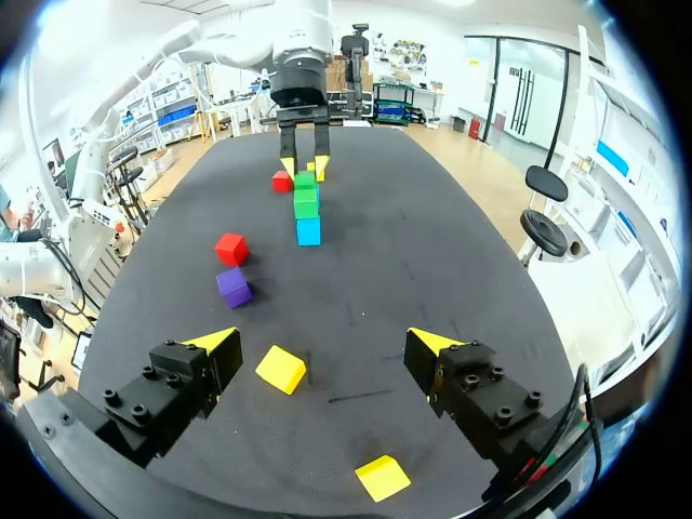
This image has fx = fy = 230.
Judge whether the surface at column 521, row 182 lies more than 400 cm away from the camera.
nope
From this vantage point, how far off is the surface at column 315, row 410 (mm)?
approx. 165 mm
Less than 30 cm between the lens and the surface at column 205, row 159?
nope
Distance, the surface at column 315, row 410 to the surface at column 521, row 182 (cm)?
approx. 355.3 cm
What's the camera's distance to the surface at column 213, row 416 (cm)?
approx. 15.0 cm
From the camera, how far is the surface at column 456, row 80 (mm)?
approx. 3189 mm
